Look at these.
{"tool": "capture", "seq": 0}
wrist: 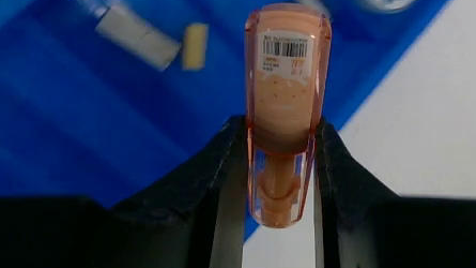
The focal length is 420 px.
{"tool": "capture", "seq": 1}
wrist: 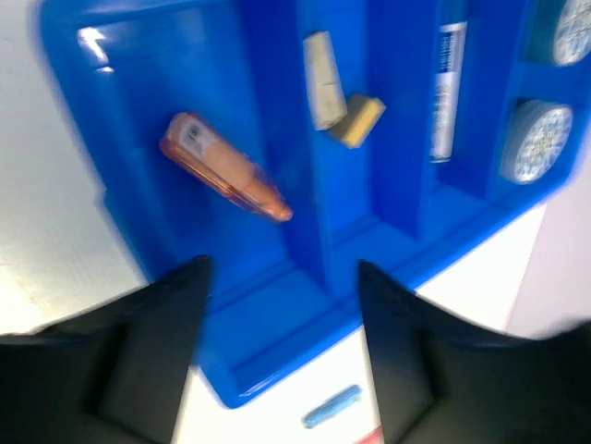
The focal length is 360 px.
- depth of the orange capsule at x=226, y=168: 18.9 cm.
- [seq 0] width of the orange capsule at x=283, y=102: 2.4 cm.
